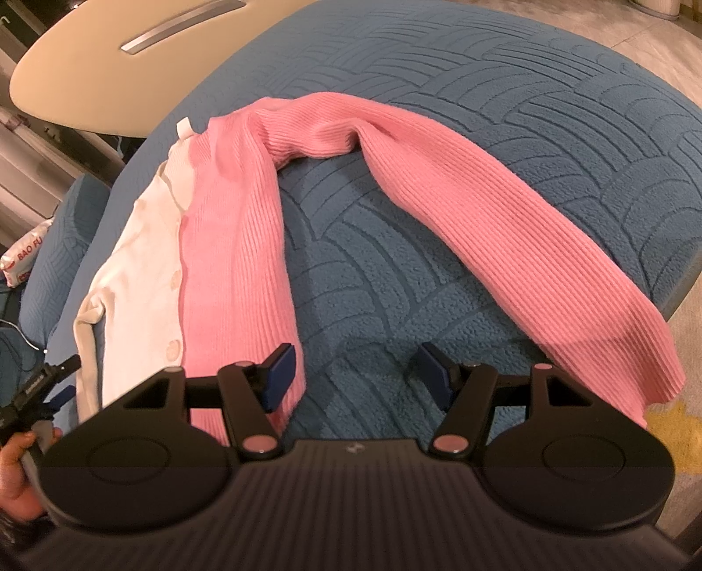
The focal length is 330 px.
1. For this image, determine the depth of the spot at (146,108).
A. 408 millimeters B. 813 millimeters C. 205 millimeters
B. 813 millimeters
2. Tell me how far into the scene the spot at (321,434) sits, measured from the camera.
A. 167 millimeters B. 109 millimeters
A. 167 millimeters
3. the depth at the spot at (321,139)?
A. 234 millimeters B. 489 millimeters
A. 234 millimeters
